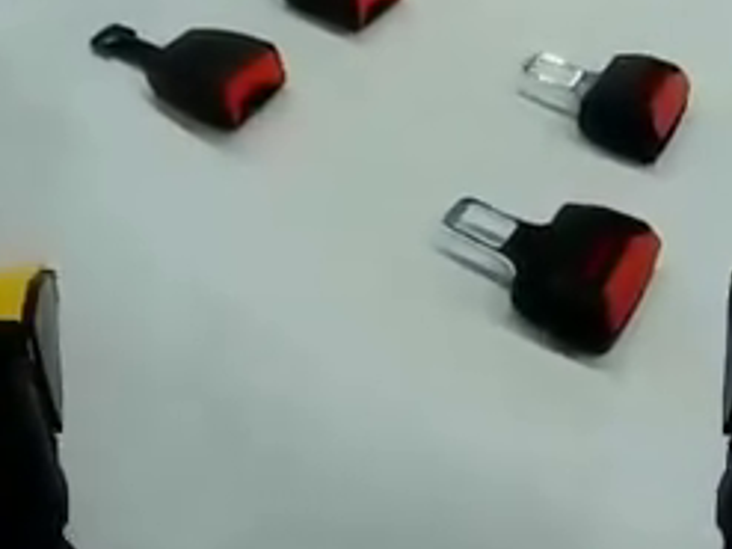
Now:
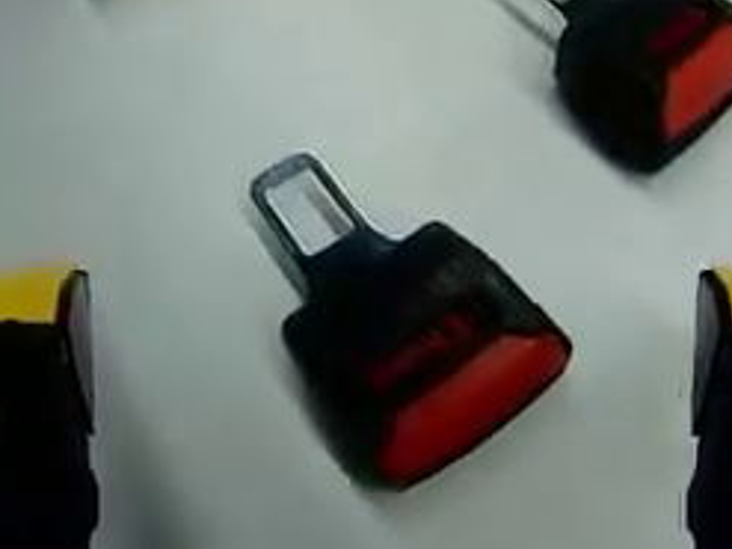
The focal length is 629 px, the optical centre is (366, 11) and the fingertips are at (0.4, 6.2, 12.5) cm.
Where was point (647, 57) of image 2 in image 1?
[637, 99]
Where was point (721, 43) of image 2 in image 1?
[670, 83]
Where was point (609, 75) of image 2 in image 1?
[617, 109]
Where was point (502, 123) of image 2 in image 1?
[558, 160]
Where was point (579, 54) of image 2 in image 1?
[591, 110]
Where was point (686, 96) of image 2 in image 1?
[662, 114]
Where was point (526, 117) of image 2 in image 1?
[566, 156]
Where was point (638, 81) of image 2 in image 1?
[636, 112]
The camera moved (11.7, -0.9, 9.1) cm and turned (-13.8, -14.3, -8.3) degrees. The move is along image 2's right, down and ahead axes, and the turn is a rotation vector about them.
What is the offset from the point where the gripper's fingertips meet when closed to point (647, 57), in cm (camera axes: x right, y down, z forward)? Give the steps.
Same point in image 1: (637, 99)
Lens distortion: noticeable, but triangulation still works here
With the camera's turn undone = (637, 99) rotated by (13.8, 14.3, 8.3) degrees = (838, 4)
Shift in x = 838 - 647 = 191 px
Pixels from centre = 838 - 366 = 472 px
Depth = (focal length * move right - pixels from centre * move ahead) / shift = (629 * 11.7 - 472 * 9.1) / 191 = (7359.3 - 4295.2) / 191 = 3064.1 / 191 = 16.0 cm
Right of the camera ~ 7.7 cm
Down from the camera ~ 1.3 cm
Offset = (right, down, depth) - fingertips = (7.7, 1.3, 16.0) - (0.4, 6.2, 12.5) = (7.3, -4.9, 3.5) cm
Would the fingertips close on that exact spot? no
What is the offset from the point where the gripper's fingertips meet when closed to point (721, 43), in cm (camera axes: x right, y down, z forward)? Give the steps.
Same point in image 1: (670, 83)
Lens distortion: too large to triangulate
Estimated depth ~ 15.0 cm
Right of the camera ~ 9.5 cm
Down from the camera ~ 0.8 cm
Offset = (right, down, depth) - fingertips = (9.5, 0.8, 15.0) - (0.4, 6.2, 12.5) = (9.1, -5.4, 2.5) cm
Would the fingertips close on that exact spot? no
